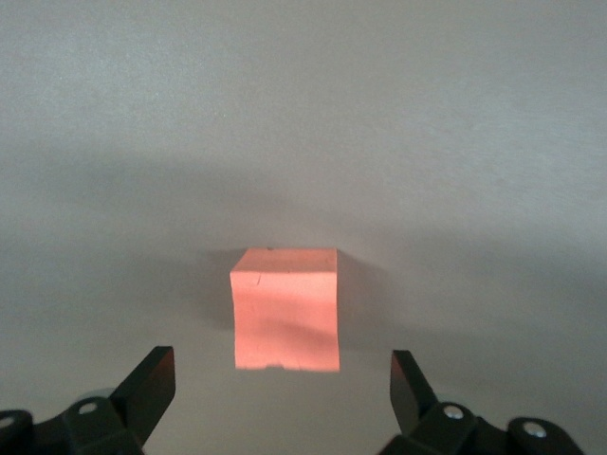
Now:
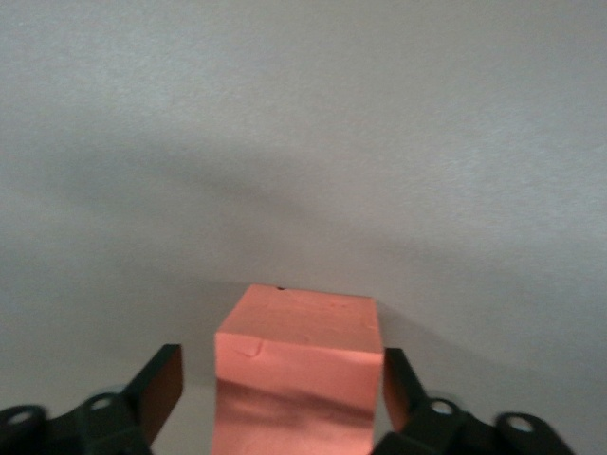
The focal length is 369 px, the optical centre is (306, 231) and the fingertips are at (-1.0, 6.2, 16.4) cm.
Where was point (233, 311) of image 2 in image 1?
[239, 262]
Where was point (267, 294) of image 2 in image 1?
[261, 252]
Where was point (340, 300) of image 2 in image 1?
[312, 252]
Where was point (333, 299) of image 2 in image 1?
[307, 251]
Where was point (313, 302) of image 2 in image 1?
[293, 254]
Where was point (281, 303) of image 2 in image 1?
[271, 256]
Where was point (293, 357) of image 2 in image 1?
[281, 281]
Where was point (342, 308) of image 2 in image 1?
[313, 255]
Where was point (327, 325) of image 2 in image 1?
[303, 264]
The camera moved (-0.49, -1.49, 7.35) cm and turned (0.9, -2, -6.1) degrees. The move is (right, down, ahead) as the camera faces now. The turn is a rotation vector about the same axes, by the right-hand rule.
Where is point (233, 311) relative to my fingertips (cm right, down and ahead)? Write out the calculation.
Same point in image 1: (239, 262)
Lens distortion: small
Without the rotation = (239, 262) rotated by (-0.9, 2, 6.1) degrees = (249, 261)
Disparity in y = 261 - 311 = -50 px
Pixels from centre = 261 - 231 = 30 px
Depth = (focal length · move down - pixels from centre · move ahead) / disparity = (369 · (-1.49) - 30 · 7.35) / (-50) = (-549.81 - 220.5) / (-50) = -770.31 / (-50) = 15.4 cm
Right of the camera = (x - centre x) · depth / focal length = (233 - 306) · 15.4 / 369 = -3.0 cm
Down from the camera = (y - centre y) · depth / focal length = (311 - 231) · 15.4 / 369 = 3.3 cm
From the fingertips = (right, down, depth) - fingertips = (-3.0, 3.3, 15.4) - (-1.0, 6.2, 16.4) = (-2.0, -2.9, -1.0) cm
Is that point where the fingertips would close? no
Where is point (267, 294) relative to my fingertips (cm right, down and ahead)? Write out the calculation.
Same point in image 1: (261, 252)
Lens distortion: small
Without the rotation = (261, 252) rotated by (-0.9, 2, 6.1) degrees = (272, 254)
Disparity in y = 254 - 294 = -40 px
Pixels from centre = 254 - 231 = 23 px
Depth = (focal length · move down - pixels from centre · move ahead) / disparity = (369 · (-1.49) - 23 · 7.35) / (-40) = (-549.81 - 169.05) / (-40) = -718.86 / (-40) = 18.0 cm
Right of the camera = (x - centre x) · depth / focal length = (267 - 306) · 18.0 / 369 = -1.9 cm
Down from the camera = (y - centre y) · depth / focal length = (294 - 231) · 18.0 / 369 = 3.1 cm
From the fingertips = (right, down, depth) - fingertips = (-1.9, 3.1, 18.0) - (-1.0, 6.2, 16.4) = (-0.9, -3.1, 1.6) cm
Is that point where the fingertips would close? no
